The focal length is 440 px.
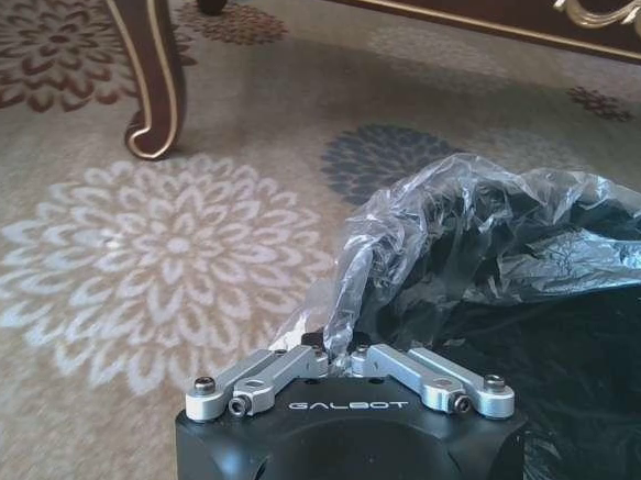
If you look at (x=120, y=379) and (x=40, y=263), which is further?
(x=40, y=263)

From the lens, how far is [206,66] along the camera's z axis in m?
0.984

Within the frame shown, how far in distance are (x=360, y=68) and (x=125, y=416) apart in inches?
39.41

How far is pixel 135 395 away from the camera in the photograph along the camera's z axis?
46.1cm

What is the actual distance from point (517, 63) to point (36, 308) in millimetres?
1515

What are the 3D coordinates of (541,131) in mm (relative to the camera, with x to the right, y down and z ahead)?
(568, -280, 1120)

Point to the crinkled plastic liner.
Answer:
(476, 246)

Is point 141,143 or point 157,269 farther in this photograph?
point 141,143

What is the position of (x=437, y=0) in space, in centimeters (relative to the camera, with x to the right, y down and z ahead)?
(15.2, -31.4, 56.7)

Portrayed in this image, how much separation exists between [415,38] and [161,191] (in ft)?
3.484

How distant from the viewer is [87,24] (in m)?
1.004

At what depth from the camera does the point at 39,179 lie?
64.3 cm

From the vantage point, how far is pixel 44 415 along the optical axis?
1.406 feet

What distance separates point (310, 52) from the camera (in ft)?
3.796

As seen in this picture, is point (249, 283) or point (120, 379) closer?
point (120, 379)

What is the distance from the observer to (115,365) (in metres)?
0.479

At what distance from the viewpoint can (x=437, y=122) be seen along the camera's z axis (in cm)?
102.9

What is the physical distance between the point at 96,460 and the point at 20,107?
2.119ft
